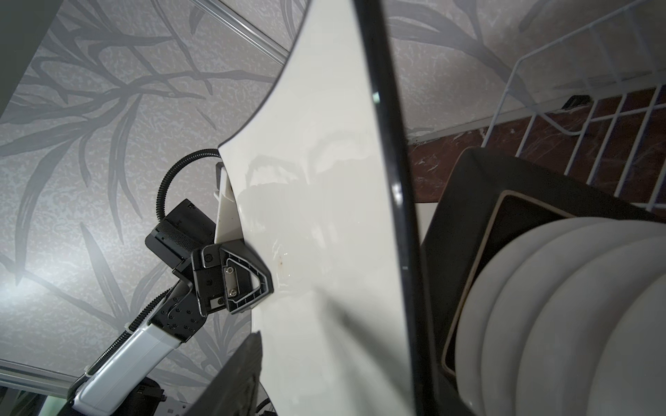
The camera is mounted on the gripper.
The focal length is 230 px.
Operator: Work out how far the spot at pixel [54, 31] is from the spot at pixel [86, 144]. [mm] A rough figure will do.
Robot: It comes to 249 mm.
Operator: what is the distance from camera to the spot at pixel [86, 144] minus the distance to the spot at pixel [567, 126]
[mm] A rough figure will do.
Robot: 250 mm, approximately.
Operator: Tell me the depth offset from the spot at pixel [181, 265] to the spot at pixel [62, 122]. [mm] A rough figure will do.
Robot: Roughly 283 mm.
